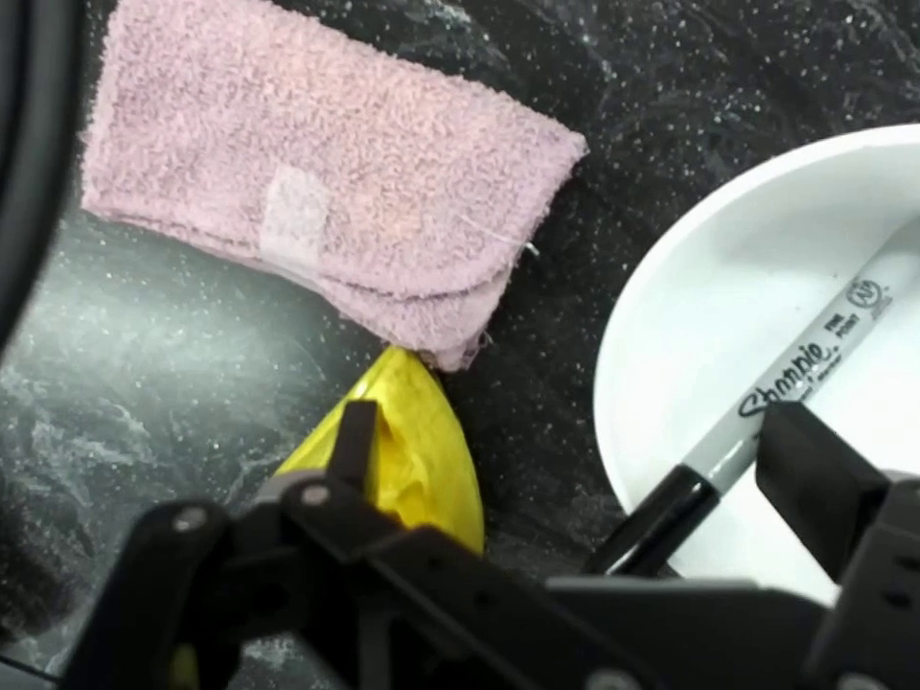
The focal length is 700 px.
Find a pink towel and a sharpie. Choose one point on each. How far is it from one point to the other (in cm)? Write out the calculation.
Pink towel: pixel (332, 164), depth ≈ 19.9 cm
Sharpie: pixel (680, 501), depth ≈ 16.3 cm
Offset in the image plane ≈ 12.3 cm
Depth offset = 19.9 - 16.3 = 3.6 cm
Total distance = sqrt(offset in the image plane^2 + depth offset^2) = sqrt(12.3^2 + 3.6^2) = 12.8 cm
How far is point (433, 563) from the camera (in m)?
0.091
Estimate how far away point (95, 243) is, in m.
0.261
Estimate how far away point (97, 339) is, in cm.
27.4
